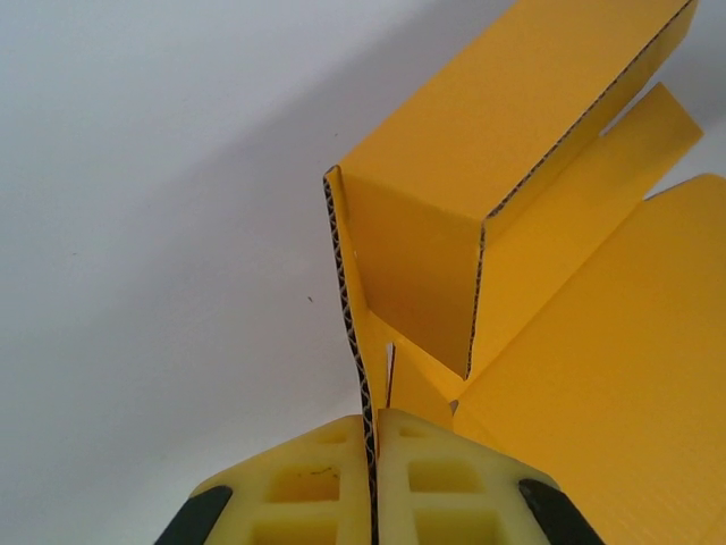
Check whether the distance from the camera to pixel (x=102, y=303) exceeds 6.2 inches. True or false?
true

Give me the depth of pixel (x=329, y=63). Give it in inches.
around 9.7 inches

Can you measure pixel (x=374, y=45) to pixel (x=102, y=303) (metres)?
around 0.199 metres

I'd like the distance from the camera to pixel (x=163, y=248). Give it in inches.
around 8.7 inches

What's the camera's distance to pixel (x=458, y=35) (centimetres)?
around 25.2 centimetres

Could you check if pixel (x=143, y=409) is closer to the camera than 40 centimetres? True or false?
true

